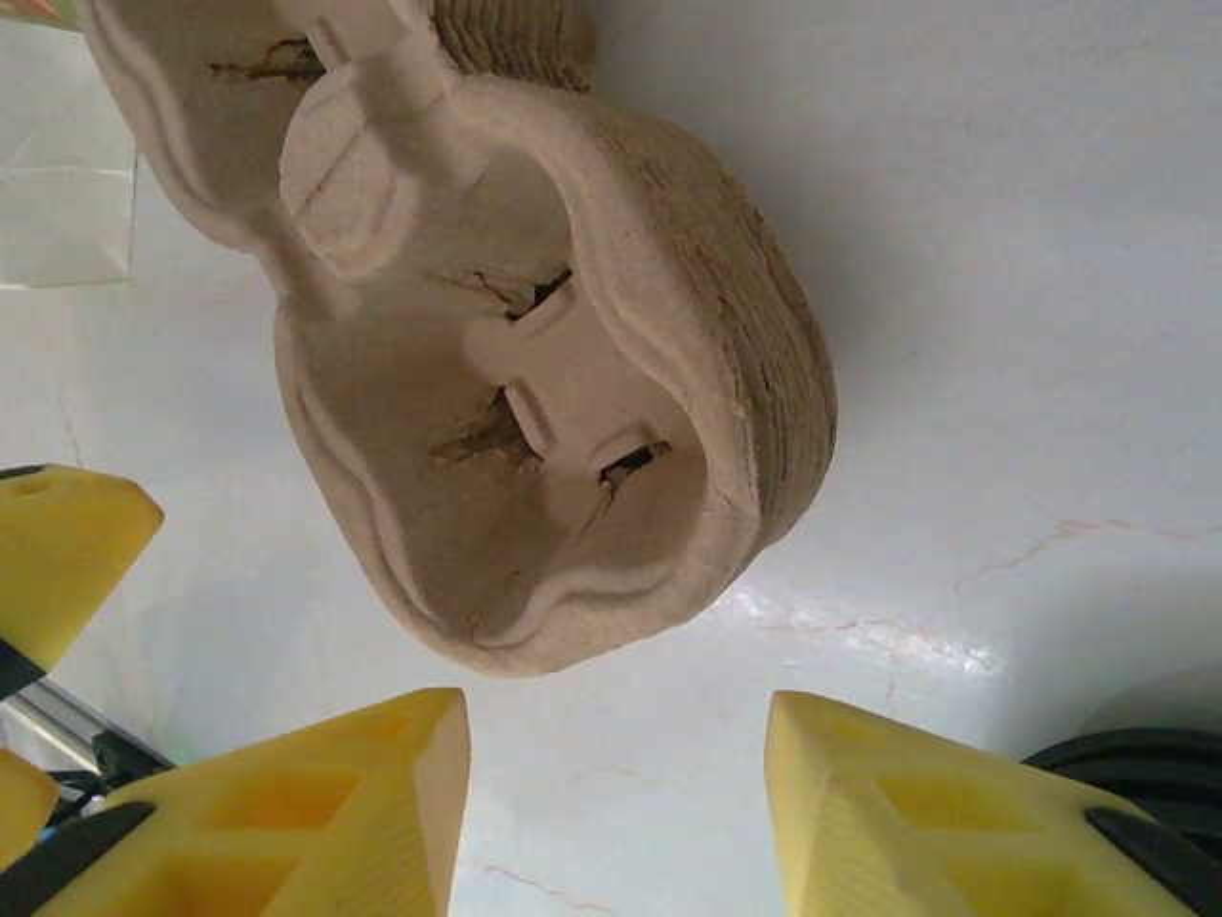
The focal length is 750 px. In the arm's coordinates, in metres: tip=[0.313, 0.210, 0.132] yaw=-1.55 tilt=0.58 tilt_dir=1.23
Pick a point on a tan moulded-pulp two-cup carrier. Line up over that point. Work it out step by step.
Tan moulded-pulp two-cup carrier: pixel (554, 363)
Spot straight below the gripper: (860, 485)
Gap right in the image ≈ -0.063 m
Gap up in the image ≈ 0.031 m
Image right, in the arm's axes = (cos(yaw), sin(yaw)) = (cos(-1.55), sin(-1.55)) = (0.021, -1.000)
Image up, in the arm's axes = (-sin(yaw), cos(yaw)) = (1.000, 0.021)
Move = gap right * image right + gap up * image up = -0.063 * (0.021, -1.000) + 0.031 * (1.000, 0.021) = (0.030, 0.064) m
New position = tip + move = (0.313, 0.210) + (0.030, 0.064) = (0.343, 0.274) m
Distance to move = sqrt(0.030^2 + 0.064^2) = 0.071 m
Lined up to begin with (within 0.02 m)? 0.071 >= 0.02, so no
